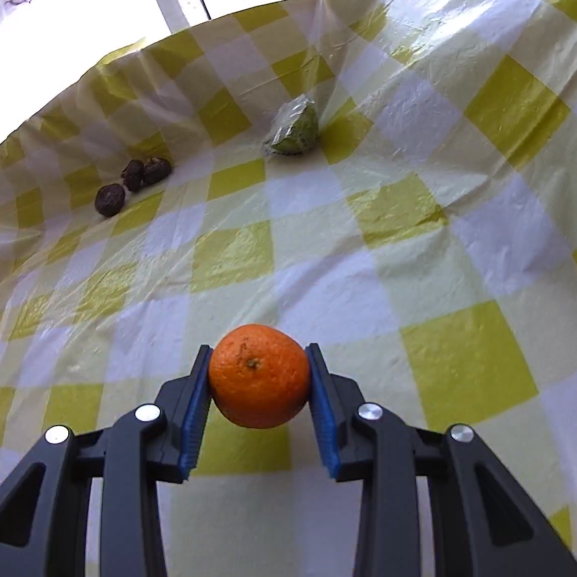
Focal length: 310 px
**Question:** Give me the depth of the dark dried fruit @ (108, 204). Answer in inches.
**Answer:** That's 12.7 inches.

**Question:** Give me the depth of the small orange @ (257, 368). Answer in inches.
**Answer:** That's 3.7 inches.

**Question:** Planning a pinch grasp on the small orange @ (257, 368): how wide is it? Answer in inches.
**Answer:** 1.3 inches

